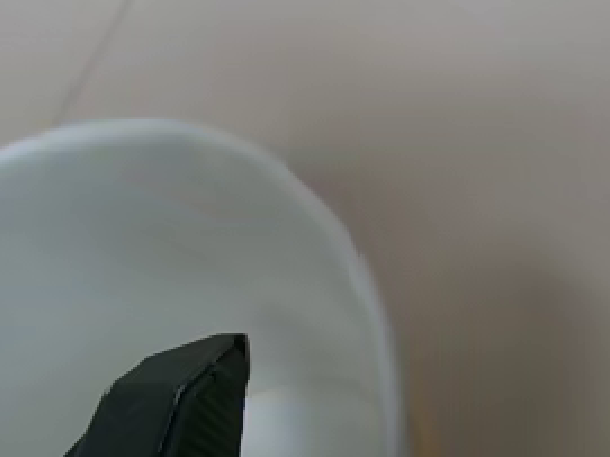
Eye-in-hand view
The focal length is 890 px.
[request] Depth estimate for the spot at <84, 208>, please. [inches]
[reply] 4.7 in
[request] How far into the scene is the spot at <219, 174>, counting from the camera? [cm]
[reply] 11.5 cm
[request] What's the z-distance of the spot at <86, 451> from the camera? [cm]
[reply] 7.2 cm
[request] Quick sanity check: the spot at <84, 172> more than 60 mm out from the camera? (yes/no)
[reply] Yes
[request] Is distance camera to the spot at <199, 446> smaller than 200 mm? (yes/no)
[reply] Yes
